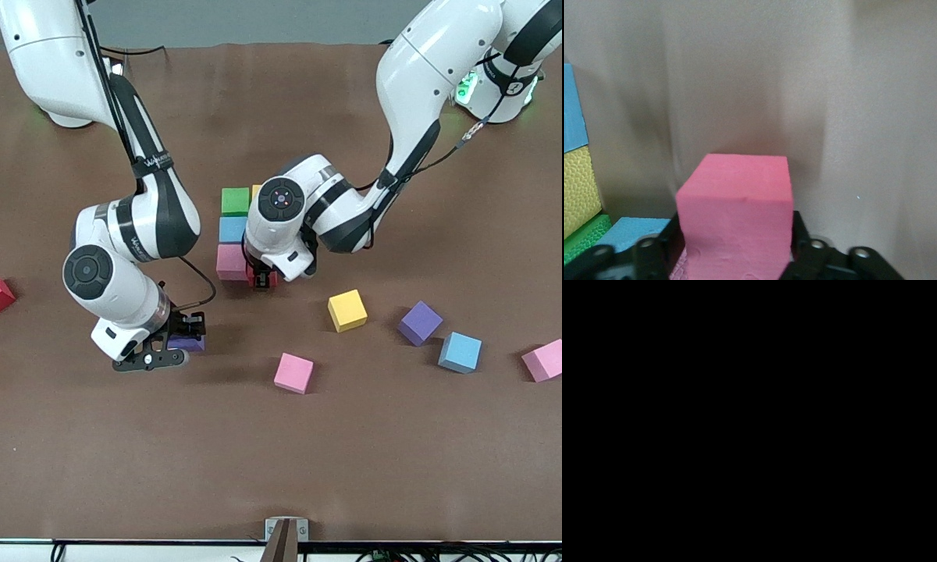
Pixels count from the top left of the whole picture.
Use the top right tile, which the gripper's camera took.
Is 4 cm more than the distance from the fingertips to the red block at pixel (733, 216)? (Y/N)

N

